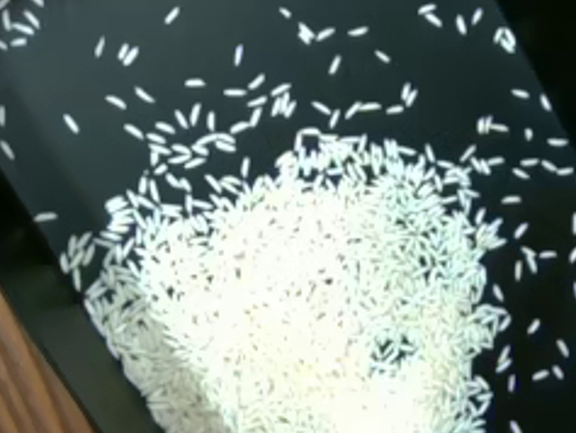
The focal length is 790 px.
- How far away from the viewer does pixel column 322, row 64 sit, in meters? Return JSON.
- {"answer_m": 0.252}
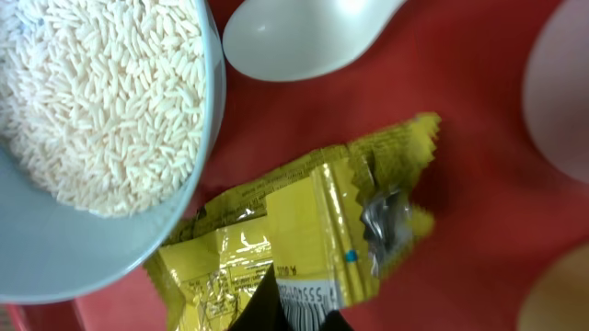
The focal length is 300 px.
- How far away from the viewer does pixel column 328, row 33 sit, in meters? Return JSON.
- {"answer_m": 0.091}
